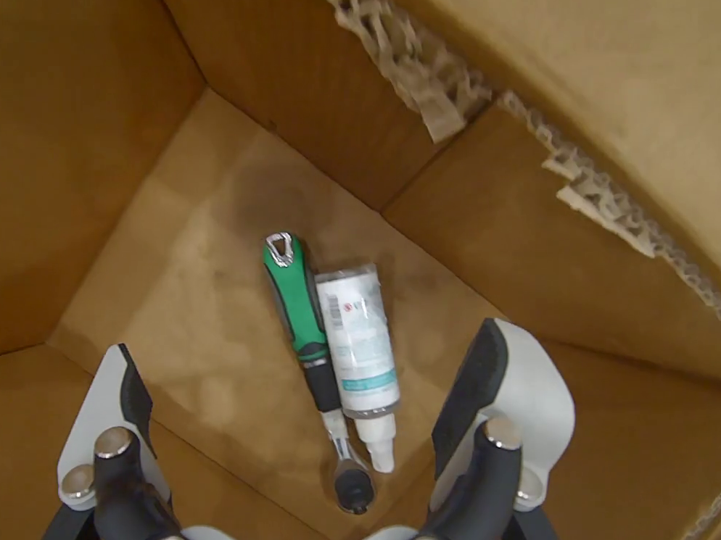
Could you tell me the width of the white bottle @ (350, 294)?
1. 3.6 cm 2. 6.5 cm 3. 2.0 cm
1.

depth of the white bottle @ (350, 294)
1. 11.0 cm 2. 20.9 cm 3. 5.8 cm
2.

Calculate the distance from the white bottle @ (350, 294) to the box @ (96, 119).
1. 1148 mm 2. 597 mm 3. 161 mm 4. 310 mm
3.

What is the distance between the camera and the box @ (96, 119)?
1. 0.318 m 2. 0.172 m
2.

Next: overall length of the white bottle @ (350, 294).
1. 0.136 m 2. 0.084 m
1.

